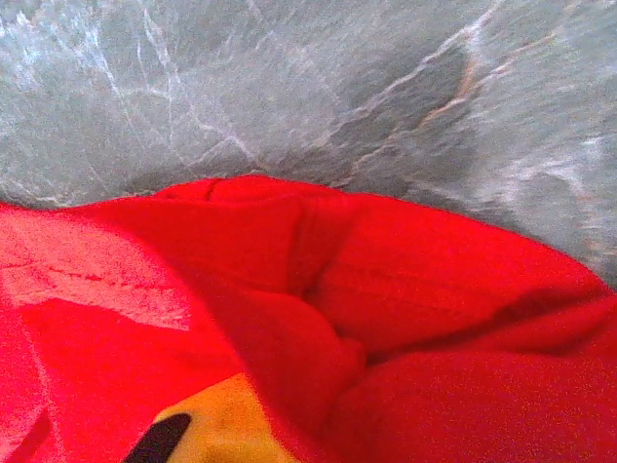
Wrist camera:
I'd like the distance from the camera to the spot at pixel (7, 161). Answer in a sentence. Answer: It's 4.3 inches away.
Estimate how far the spot at pixel (298, 145) lies from the spot at pixel (7, 161) in the physical scene. Tell me briefly. Answer: Just about 3.4 inches.
Tell me if the spot at pixel (24, 201) is beyond 3 inches from the camera. Answer: Yes.
Guess how far the spot at pixel (147, 18) is from the lens. Answer in a sentence. Answer: The depth is 3.4 inches.
Depth-wise, which is further back, the spot at pixel (556, 31) or the spot at pixel (11, 364)? Answer in a sentence. Answer: My answer is the spot at pixel (11, 364).
